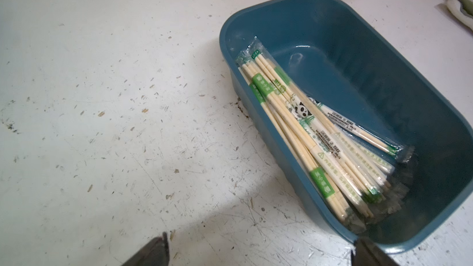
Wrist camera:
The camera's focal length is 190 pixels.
What's the sideways correction so the jaws line up with the dark teal storage box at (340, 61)? Reply in plain English.
The side offset from the fingertips to the dark teal storage box works out to 11.0 cm right.

How far does the hand have to reach forward to get level with the dark teal storage box? Reply in plain English.
The forward distance from the fingertips along the approach axis to the dark teal storage box is 22.3 cm.

